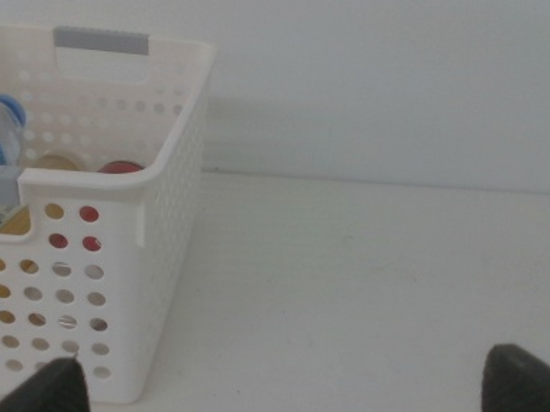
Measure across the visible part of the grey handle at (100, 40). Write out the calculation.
Physical size ~ 7.6 cm
Edge pixels: (52, 36), (149, 45)
Size in the image = sqrt((149 - 52)**2 + (45 - 36)**2) = 97 px
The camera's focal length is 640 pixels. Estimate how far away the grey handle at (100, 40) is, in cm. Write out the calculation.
Depth = focal length * physical size / size in the image = 640 * 7.6 / 97 = 50.1 cm
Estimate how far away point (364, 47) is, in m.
0.595
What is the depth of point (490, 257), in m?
0.547
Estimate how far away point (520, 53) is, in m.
0.597
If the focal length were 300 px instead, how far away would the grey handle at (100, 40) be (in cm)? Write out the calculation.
Depth = focal length * physical size / size in the image = 300 * 7.6 / 97 = 23.5 cm
